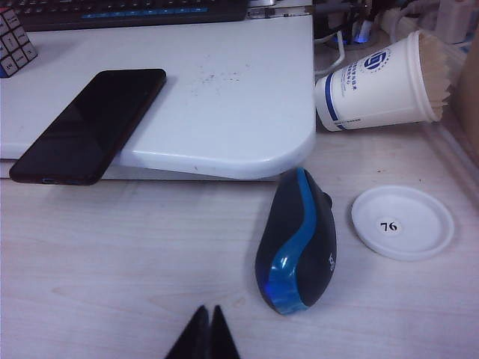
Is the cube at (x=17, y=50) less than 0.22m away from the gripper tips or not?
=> no
